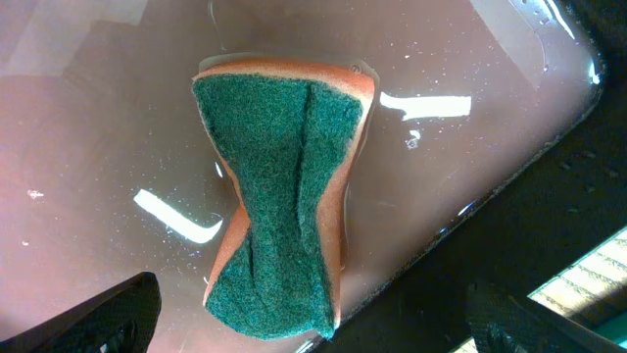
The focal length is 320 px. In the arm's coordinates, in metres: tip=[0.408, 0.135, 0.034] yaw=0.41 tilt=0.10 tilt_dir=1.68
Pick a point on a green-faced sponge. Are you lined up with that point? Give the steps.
Green-faced sponge: at (279, 197)
Where the gripper would land: (311, 266)
Gap right in the image ≈ -0.009 m
Gap up in the image ≈ 0.026 m
Image right, in the arm's axes = (cos(yaw), sin(yaw)) = (cos(0.41), sin(0.41)) = (0.917, 0.399)
Image up, in the arm's axes = (-sin(yaw), cos(yaw)) = (-0.399, 0.917)
Move = gap right × image right + gap up × image up = -0.009 × (0.917, 0.399) + 0.026 × (-0.399, 0.917) = (-0.019, 0.020) m
New position = tip + move = (0.408, 0.135) + (-0.019, 0.020) = (0.389, 0.155) m
Distance to move = √((-0.019)² + 0.020²) = 0.028 m
Lined up (within 0.02 m)? 0.028 ≥ 0.02, so no
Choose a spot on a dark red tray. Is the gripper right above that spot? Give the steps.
Dark red tray: at (99, 147)
Where the gripper would land: (311, 266)
Gap right in the image ≈ -0.076 m
Gap up in the image ≈ 0.035 m
Image right, in the arm's axes = (cos(yaw), sin(yaw)) = (cos(0.41), sin(0.41)) = (0.917, 0.399)
Image up, in the arm's axes = (-sin(yaw), cos(yaw)) = (-0.399, 0.917)
Move = gap right × image right + gap up × image up = -0.076 × (0.917, 0.399) + 0.035 × (-0.399, 0.917) = (-0.084, 0.002) m
New position = tip + move = (0.408, 0.135) + (-0.084, 0.002) = (0.324, 0.137) m
Distance to move = √((-0.084)² + 0.002²) = 0.084 m
Lined up (within 0.02 m)? 0.084 ≥ 0.02, so no
